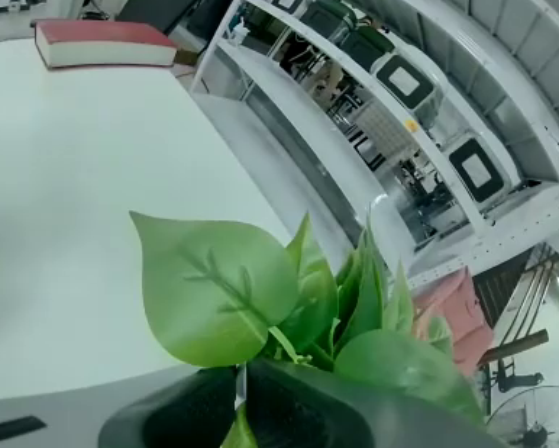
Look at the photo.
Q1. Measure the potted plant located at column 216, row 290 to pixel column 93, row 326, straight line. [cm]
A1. 12.8cm

